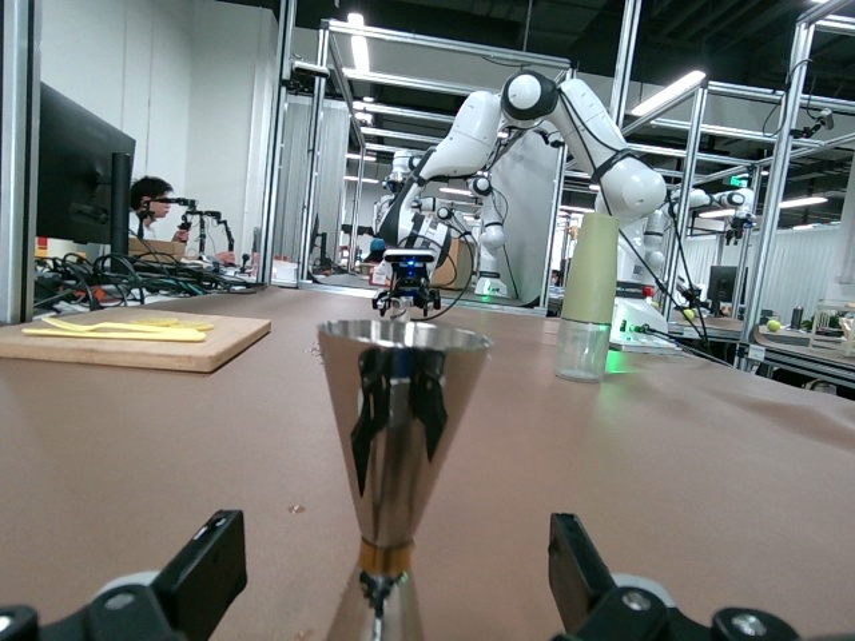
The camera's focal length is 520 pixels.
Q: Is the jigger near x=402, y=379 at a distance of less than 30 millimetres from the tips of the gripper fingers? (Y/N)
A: N
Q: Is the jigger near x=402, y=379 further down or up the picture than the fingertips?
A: up
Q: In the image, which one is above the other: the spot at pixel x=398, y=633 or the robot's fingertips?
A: the robot's fingertips
